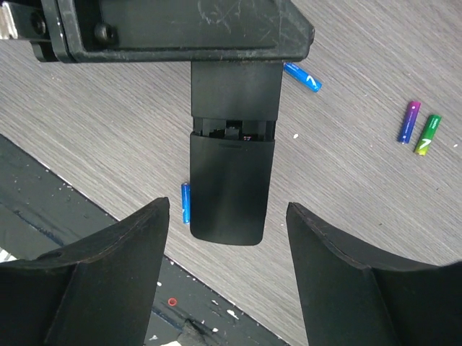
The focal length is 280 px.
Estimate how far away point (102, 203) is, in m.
0.30
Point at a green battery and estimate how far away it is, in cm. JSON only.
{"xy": [434, 120], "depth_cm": 28.6}
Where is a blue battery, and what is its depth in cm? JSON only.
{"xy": [302, 76], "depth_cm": 27.7}
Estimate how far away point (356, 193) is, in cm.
30.4
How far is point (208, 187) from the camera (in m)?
0.13
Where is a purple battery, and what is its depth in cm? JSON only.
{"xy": [414, 106], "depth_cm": 28.4}
